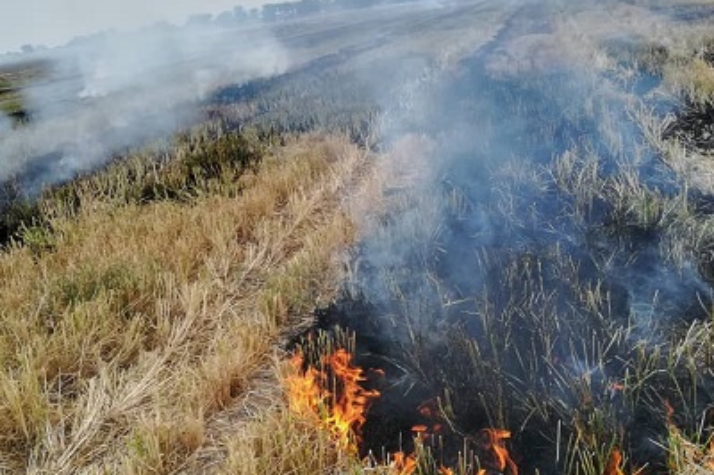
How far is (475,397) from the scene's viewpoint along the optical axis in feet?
14.0

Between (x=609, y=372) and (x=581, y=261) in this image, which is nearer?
(x=609, y=372)

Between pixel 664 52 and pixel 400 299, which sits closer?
pixel 400 299

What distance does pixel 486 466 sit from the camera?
12.0 feet

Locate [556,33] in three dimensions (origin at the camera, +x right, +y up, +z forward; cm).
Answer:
(879, 905, 2947)

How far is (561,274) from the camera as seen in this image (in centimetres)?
582

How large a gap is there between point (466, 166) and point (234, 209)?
11.9 feet

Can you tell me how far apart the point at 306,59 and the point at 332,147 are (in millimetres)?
25423

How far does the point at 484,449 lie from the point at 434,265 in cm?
285

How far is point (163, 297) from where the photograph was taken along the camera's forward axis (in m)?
6.20

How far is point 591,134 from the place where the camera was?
10887 millimetres

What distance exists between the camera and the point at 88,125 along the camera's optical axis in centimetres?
1882

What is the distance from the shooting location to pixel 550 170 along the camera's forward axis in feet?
28.9

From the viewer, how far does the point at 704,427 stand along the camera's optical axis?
372 centimetres

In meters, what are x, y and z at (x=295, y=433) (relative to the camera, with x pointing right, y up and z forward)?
(-0.35, -1.09, 3.67)

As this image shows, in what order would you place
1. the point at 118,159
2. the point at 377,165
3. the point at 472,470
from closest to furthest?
the point at 472,470 < the point at 377,165 < the point at 118,159

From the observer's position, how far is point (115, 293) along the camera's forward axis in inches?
234

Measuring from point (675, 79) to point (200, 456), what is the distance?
13.9m

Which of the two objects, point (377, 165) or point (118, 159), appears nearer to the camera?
point (377, 165)

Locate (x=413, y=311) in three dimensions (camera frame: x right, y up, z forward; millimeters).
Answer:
(470, -624, 5556)

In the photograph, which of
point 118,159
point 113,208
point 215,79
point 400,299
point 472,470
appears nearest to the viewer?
point 472,470

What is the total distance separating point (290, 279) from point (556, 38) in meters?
23.6

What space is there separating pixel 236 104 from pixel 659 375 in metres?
18.7
